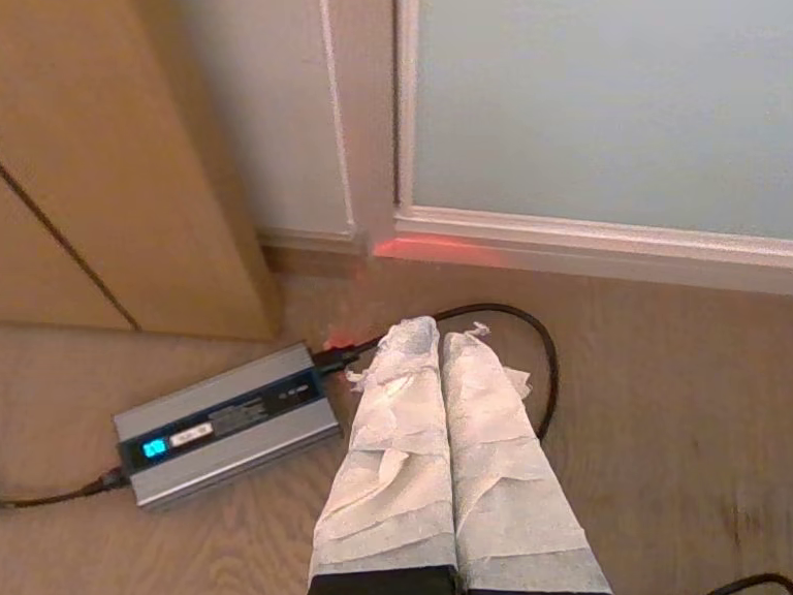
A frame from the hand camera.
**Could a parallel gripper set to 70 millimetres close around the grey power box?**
No.

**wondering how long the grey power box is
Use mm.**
220 millimetres.

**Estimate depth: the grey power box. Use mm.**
701 millimetres.

